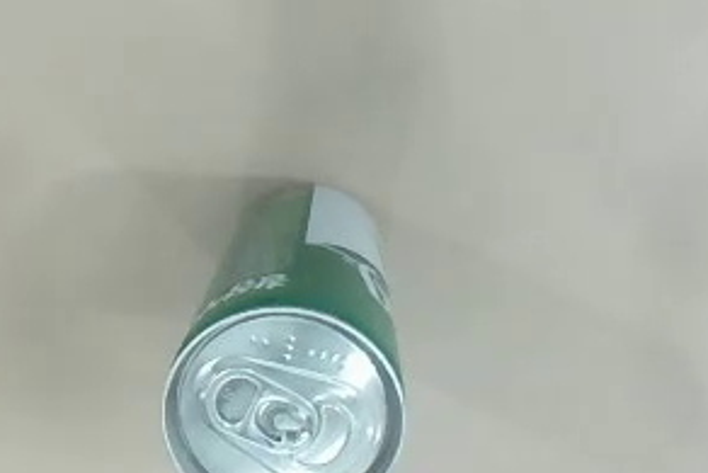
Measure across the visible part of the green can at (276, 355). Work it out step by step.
Physical size ≈ 4.5 cm
Edges: (178, 355), (398, 355)
Size in the image = 398 - 178 = 220 px
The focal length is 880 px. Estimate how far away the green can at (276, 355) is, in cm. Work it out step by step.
Distance = focal length * physical size / size in the image = 880 * 4.5 / 220 = 18.0 cm
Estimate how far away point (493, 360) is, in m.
0.308
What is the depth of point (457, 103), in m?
0.278
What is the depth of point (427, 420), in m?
0.319
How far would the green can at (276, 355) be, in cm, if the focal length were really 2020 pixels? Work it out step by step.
Distance = focal length * physical size / size in the image = 2020 * 4.5 / 220 = 41.3 cm
